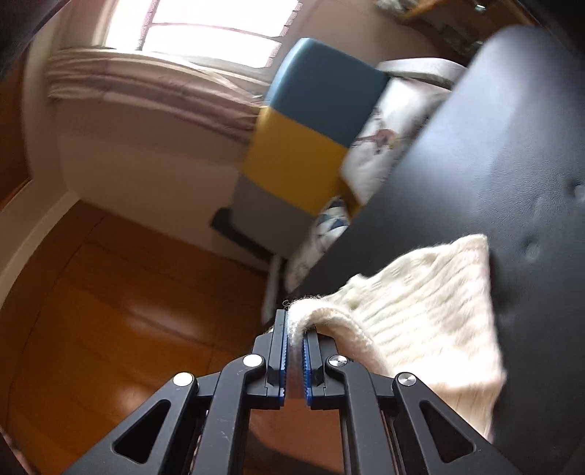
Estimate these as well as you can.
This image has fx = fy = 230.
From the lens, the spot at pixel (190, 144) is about 1.163 metres away.
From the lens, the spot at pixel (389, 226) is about 0.319 metres away.
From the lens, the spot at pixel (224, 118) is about 0.946 metres away.
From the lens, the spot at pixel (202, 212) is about 1.518 metres away.
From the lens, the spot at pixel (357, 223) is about 0.429 metres away.
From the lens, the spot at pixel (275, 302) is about 1.154 metres away.
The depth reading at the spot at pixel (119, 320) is 1.165 metres.
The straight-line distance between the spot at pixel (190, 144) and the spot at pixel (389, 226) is 1.310 metres.
